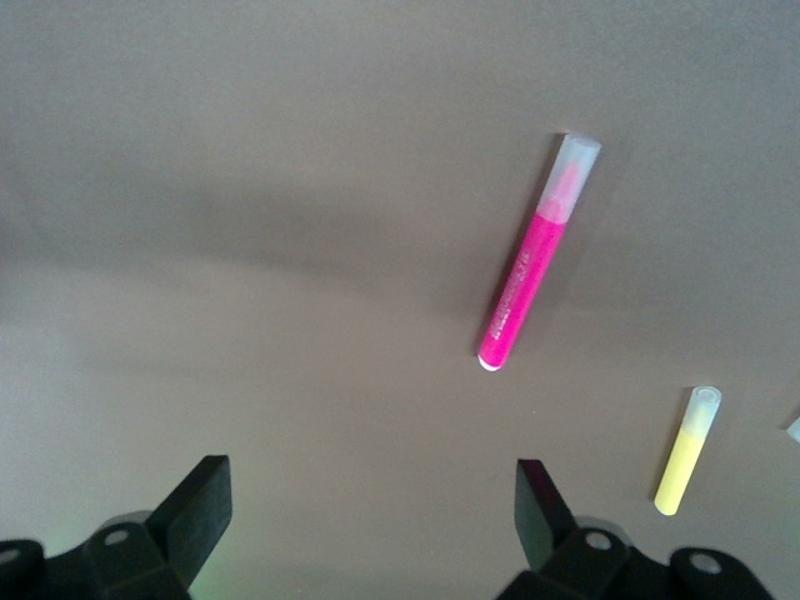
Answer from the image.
What is the fingertip distance to the pink marker at (576, 156)? Answer in millimetres. No need to be exact. -> roughly 156 millimetres
